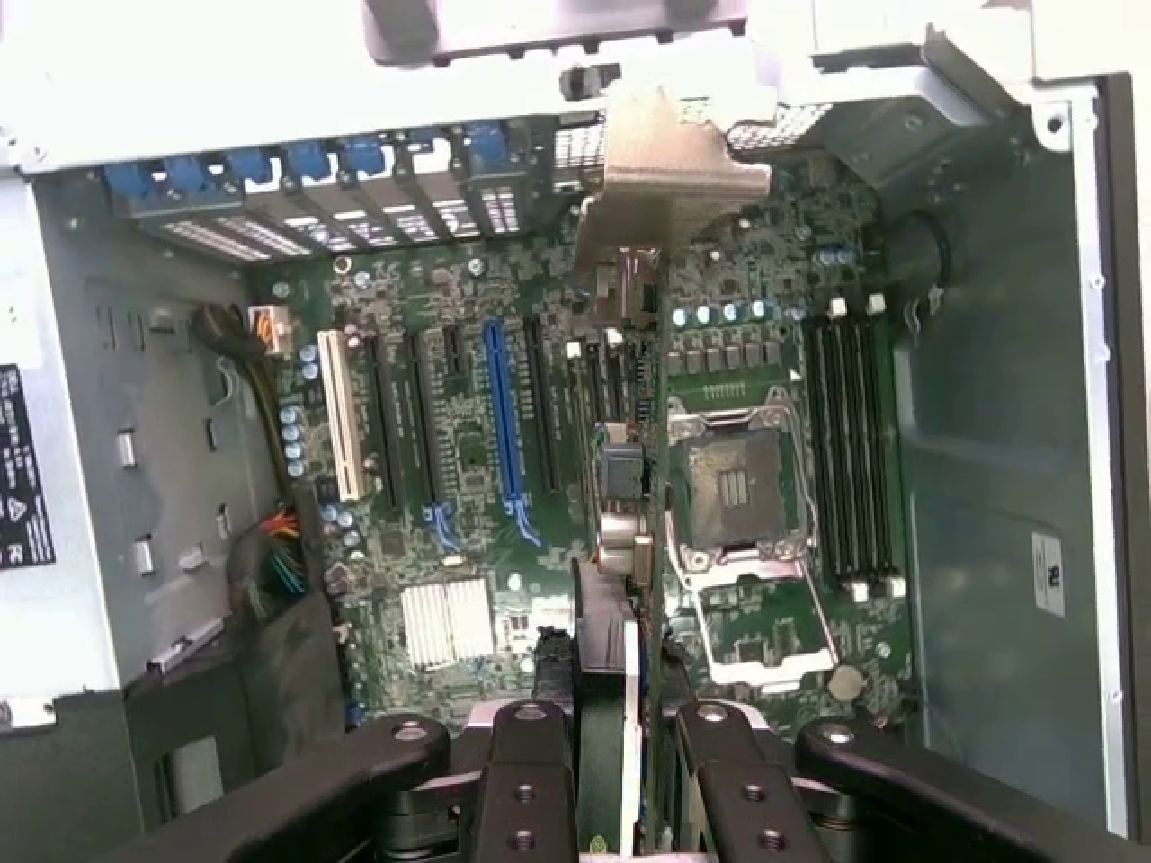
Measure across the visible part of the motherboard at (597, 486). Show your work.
Real span ≈ 30.6 cm
Edges: (320, 539), (893, 431)
Span in pixels = √((893 − 320)² + (539 − 431)²) = 583 px
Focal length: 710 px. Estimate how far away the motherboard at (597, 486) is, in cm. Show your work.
Distance from the camera = focal length × real span ÷ span in pixels = 710 × 30.6 ÷ 583 = 37.3 cm
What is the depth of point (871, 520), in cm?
37.7
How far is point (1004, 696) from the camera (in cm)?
30.3
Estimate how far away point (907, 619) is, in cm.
38.3
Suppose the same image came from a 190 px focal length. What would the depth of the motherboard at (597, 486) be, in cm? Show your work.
Distance from the camera = focal length × real span ÷ span in pixels = 190 × 30.6 ÷ 583 = 10.0 cm
